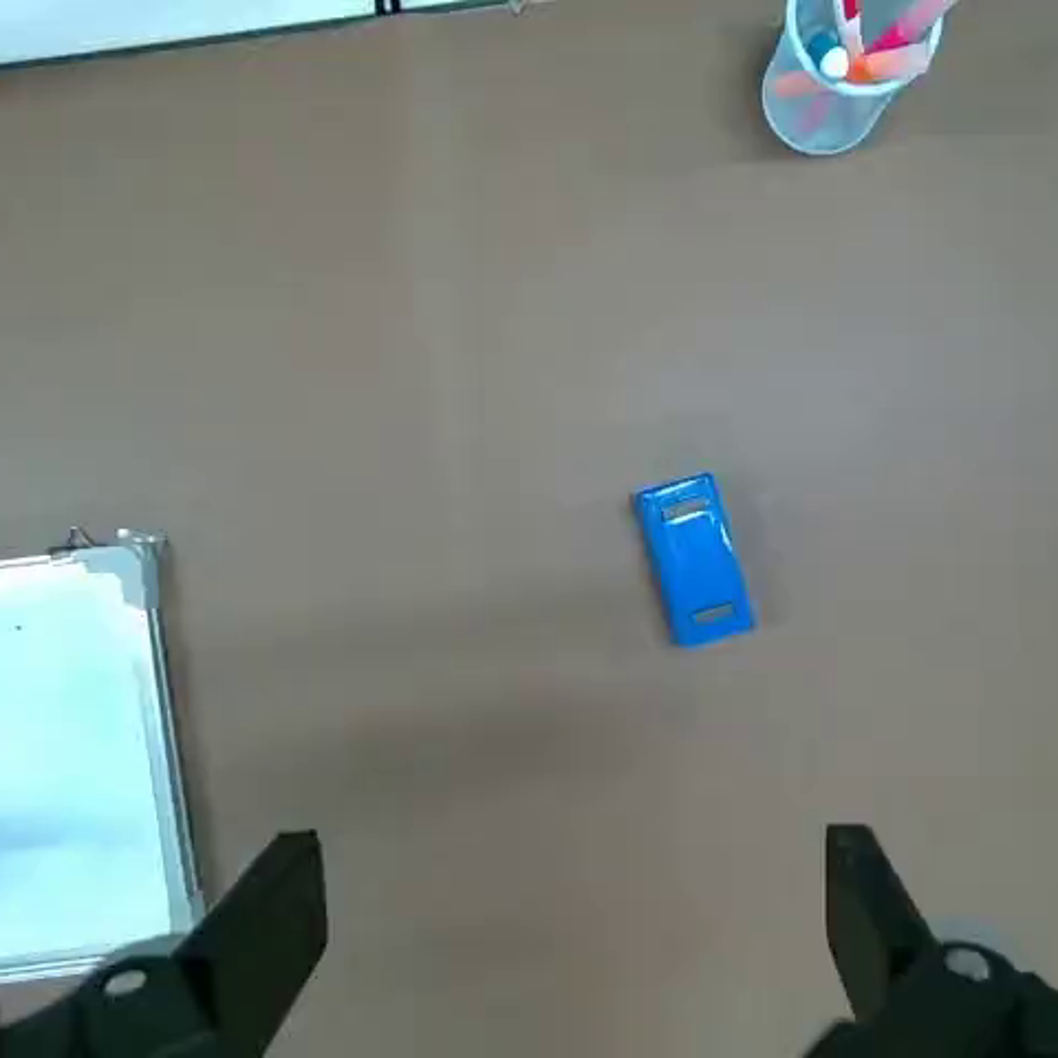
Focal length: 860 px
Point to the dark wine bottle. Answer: Can't see any dark wine bottle.
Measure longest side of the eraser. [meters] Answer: 0.110 m.
